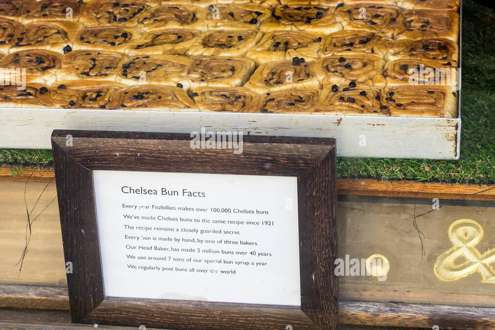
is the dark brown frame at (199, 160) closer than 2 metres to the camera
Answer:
Yes
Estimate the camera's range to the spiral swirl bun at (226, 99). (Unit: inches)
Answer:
Approx. 45.5 inches
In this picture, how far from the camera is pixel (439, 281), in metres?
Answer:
Approx. 1.156 metres
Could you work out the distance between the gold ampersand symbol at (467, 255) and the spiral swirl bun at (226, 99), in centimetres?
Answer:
Approx. 31.4 centimetres
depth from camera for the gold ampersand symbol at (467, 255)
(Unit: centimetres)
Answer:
Approx. 114.0 centimetres
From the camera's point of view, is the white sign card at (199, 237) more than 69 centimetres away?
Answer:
Yes
